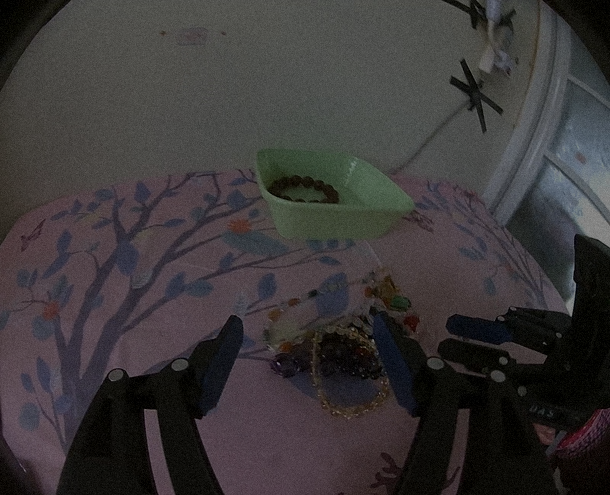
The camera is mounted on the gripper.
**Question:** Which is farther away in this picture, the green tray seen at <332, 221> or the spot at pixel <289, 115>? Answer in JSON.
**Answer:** {"value": "spot at pixel <289, 115>"}

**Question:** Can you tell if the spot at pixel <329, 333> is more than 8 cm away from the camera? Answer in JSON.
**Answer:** {"value": true}

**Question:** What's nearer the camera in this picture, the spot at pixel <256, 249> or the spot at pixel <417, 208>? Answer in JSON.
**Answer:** {"value": "spot at pixel <256, 249>"}

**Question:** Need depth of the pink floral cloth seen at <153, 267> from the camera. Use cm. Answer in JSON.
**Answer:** {"value_cm": 18.6}

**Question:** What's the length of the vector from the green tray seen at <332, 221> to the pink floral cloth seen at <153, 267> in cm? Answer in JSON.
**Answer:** {"value_cm": 18.0}

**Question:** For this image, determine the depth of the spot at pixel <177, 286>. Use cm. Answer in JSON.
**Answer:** {"value_cm": 17.7}

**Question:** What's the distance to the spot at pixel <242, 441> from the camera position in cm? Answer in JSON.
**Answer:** {"value_cm": 10.7}

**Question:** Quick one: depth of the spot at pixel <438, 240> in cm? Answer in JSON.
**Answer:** {"value_cm": 30.7}

